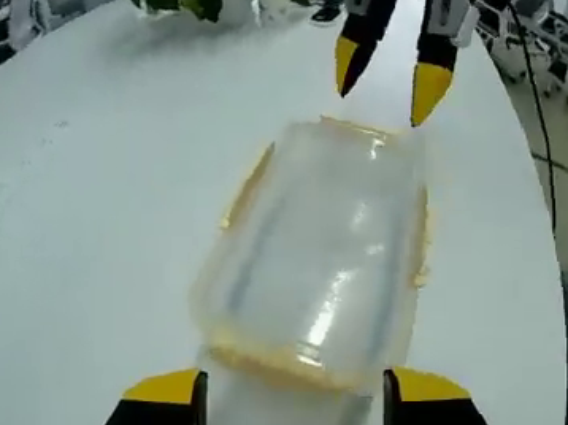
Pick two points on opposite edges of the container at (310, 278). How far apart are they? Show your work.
Actual span ≈ 16.0 cm
Edge pixels: (221, 238), (420, 270)
Apparent span = √((420 - 221)² + (270 - 238)²) = 202 px
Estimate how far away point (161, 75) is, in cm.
43.5
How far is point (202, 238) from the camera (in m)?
0.26
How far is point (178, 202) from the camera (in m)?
0.28
